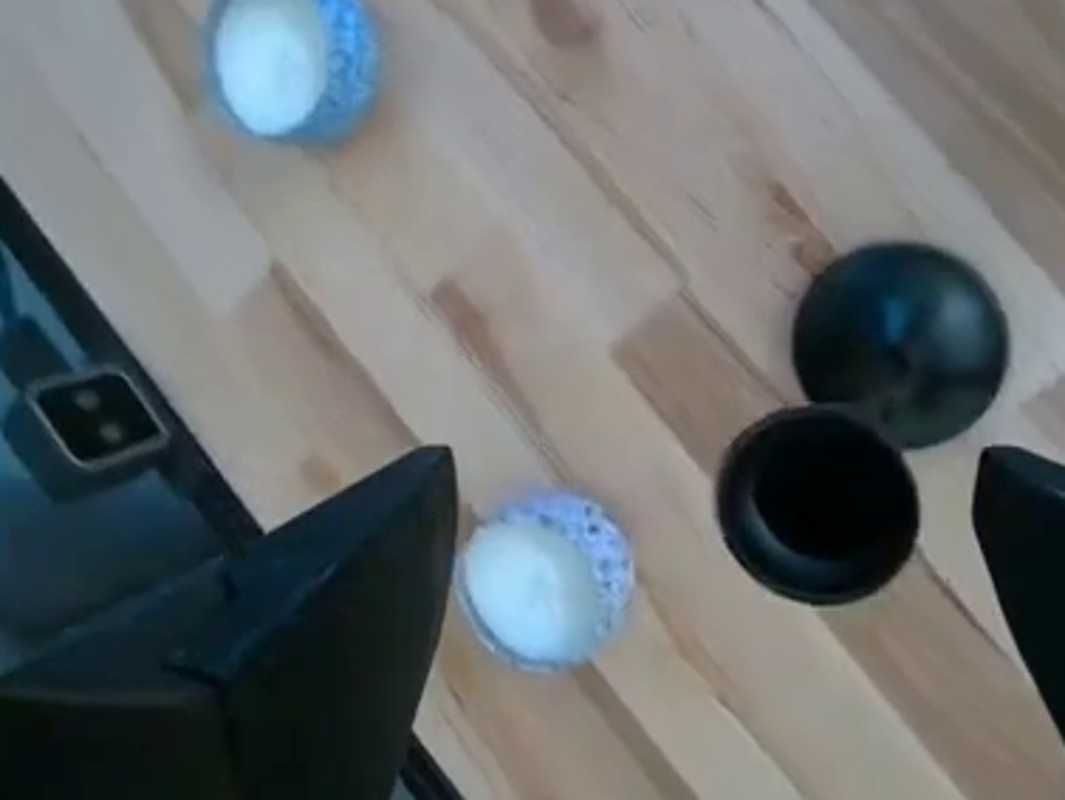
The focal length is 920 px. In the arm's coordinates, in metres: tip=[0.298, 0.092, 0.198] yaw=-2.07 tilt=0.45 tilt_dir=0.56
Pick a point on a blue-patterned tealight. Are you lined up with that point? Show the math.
Blue-patterned tealight: pixel (286, 29)
Spot straight below the gripper: (814, 410)
Error right in the picture ~ -0.223 m
Error up in the picture ~ 0.093 m
Picture right, in the arm's axes = (cos(yaw), sin(yaw)) = (cos(-2.07), sin(-2.07)) = (-0.479, -0.878)
Picture up, in the arm's axes = (-sin(yaw), cos(yaw)) = (0.878, -0.479)
Move = error right * picture right + error up * picture up = -0.223 * (-0.479, -0.878) + 0.093 * (0.878, -0.479) = (0.188, 0.151) m
Goal = tip + move = (0.298, 0.092) + (0.188, 0.151) = (0.486, 0.243) m
Distance to move = sqrt(0.188**2 + 0.151**2) = 0.241 m
Lined up (within 0.02 m)? 0.241 >= 0.02, so no
